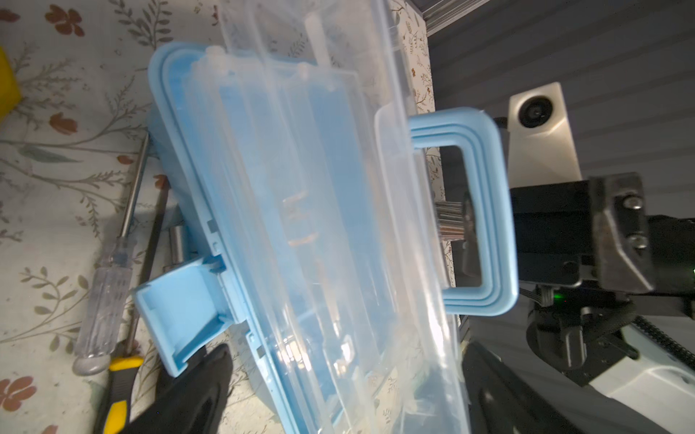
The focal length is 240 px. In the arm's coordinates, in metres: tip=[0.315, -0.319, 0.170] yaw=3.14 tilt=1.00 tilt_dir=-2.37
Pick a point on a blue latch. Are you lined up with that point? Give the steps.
Blue latch: at (180, 307)
Where the gripper would land if it went straight down: (231, 318)
Error right in the image ≈ -0.028 m
Error up in the image ≈ 0.008 m
Image right, in the arm's axes = (cos(yaw), sin(yaw)) = (cos(3.14), sin(3.14)) = (-1.000, 0.002)
Image up, in the arm's axes = (-sin(yaw), cos(yaw)) = (-0.002, -1.000)
Move = error right × image right + error up × image up = -0.028 × (-1.000, 0.002) + 0.008 × (-0.002, -1.000) = (0.028, -0.008) m
New position = tip + move = (0.315, -0.319) + (0.028, -0.008) = (0.343, -0.327) m
Length of the move = √(0.028² + (-0.008)²) = 0.029 m
Lined up (within 0.02 m)? 0.029 ≥ 0.02, so no
